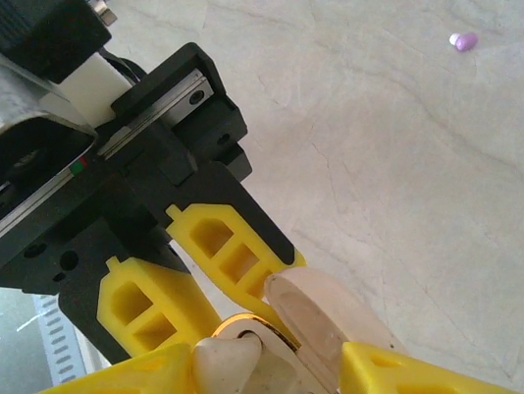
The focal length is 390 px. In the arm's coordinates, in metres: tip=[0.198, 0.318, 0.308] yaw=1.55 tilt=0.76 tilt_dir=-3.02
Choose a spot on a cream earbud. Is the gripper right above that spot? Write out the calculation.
Cream earbud: pixel (230, 368)
Where the gripper would land: (273, 359)
Offset right in the image ≈ -0.008 m
Offset up in the image ≈ -0.001 m
Image right, in the arm's axes = (cos(yaw), sin(yaw)) = (cos(1.55), sin(1.55)) = (0.021, 1.000)
Image up, in the arm's axes = (-sin(yaw), cos(yaw)) = (-1.000, 0.021)
Move = offset right × image right + offset up × image up = -0.008 × (0.021, 1.000) + (-0.001) × (-1.000, 0.021) = (0.001, -0.008) m
New position = tip + move = (0.198, 0.318) + (0.001, -0.008) = (0.199, 0.310) m
Distance to move = √(0.001² + (-0.008)²) = 0.008 m
Lined up (within 0.02 m)? 0.008 < 0.02, so yes
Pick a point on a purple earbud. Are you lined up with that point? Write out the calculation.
Purple earbud: pixel (462, 39)
Where the gripper would land: (273, 359)
Offset right in the image ≈ 0.181 m
Offset up in the image ≈ 0.308 m
Image right, in the arm's axes = (cos(yaw), sin(yaw)) = (cos(1.55), sin(1.55)) = (0.021, 1.000)
Image up, in the arm's axes = (-sin(yaw), cos(yaw)) = (-1.000, 0.021)
Move = offset right × image right + offset up × image up = 0.181 × (0.021, 1.000) + 0.308 × (-1.000, 0.021) = (-0.304, 0.187) m
New position = tip + move = (0.198, 0.318) + (-0.304, 0.187) = (-0.106, 0.505) m
Distance to move = √((-0.304)² + 0.187²) = 0.357 m
Lined up (within 0.02 m)? 0.357 ≥ 0.02, so no
